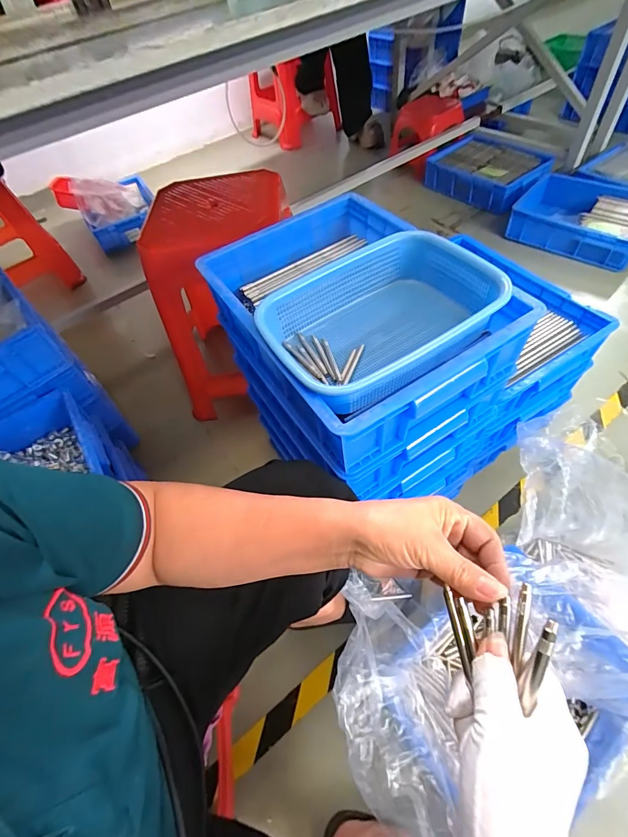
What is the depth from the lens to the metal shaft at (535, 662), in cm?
23.1
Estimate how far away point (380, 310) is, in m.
0.46
